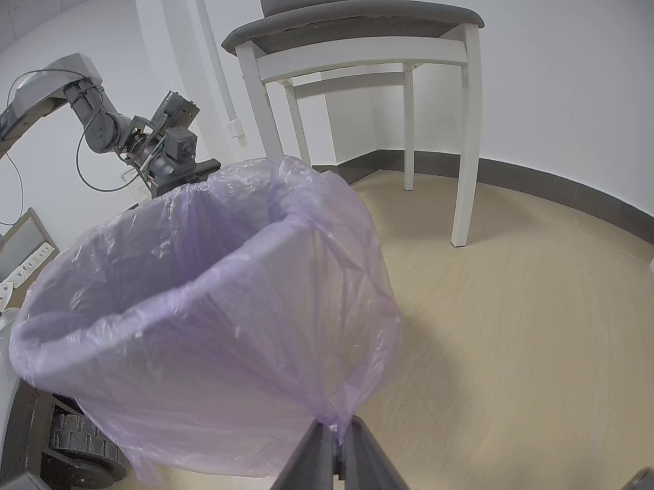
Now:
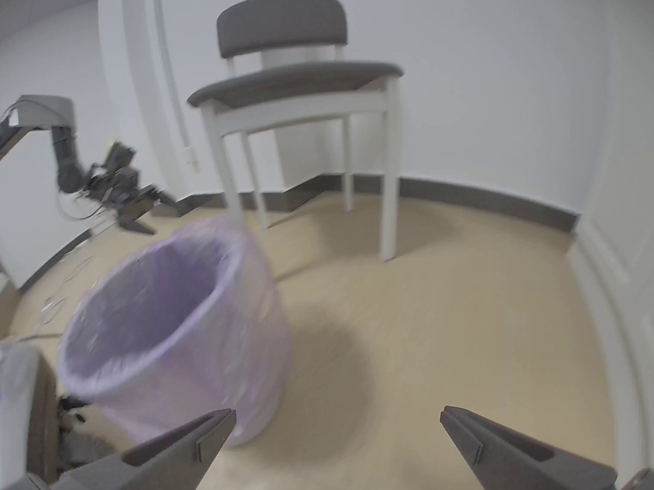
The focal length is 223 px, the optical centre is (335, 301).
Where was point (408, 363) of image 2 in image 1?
[484, 384]
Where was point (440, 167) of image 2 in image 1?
[514, 148]
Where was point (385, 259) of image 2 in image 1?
[457, 245]
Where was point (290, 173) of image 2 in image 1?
[343, 145]
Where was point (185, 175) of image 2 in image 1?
[231, 150]
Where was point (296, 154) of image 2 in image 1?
[349, 125]
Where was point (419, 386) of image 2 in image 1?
[495, 417]
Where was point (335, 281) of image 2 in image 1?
[394, 267]
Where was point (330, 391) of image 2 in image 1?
[380, 412]
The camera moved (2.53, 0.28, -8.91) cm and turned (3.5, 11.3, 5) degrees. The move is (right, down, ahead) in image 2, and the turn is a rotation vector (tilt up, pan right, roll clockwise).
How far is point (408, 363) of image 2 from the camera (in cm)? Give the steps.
Match in image 1: (484, 384)
Lens distortion: too large to triangulate
Estimated depth ≈ 35.6 cm
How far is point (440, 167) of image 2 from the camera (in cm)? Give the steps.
Match in image 1: (514, 148)
Lens distortion: too large to triangulate
Estimated depth ≈ 75.1 cm
